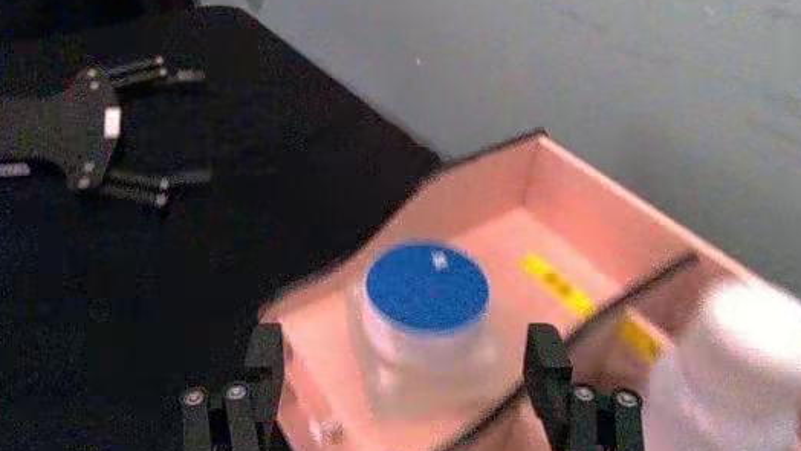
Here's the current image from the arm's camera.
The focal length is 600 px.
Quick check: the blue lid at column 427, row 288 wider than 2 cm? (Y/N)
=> Y
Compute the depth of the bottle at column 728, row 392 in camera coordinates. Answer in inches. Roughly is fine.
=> Approximately 7 in.
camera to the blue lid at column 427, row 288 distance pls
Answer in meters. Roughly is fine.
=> Around 0.25 m.
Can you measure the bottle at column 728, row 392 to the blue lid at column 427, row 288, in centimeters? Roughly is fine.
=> I get 11 cm.
